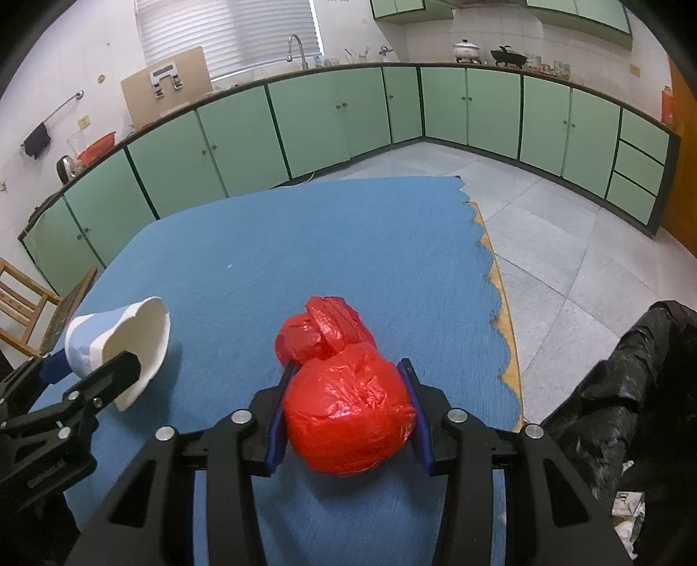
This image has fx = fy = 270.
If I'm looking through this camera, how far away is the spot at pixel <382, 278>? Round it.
About 19 cm.
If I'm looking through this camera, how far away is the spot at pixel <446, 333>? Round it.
About 15 cm.
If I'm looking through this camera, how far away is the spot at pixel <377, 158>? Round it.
About 186 cm.
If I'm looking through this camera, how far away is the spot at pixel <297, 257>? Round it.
About 22 cm.
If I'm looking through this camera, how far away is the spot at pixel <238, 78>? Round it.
About 109 cm.
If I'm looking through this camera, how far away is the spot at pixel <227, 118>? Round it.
About 115 cm.
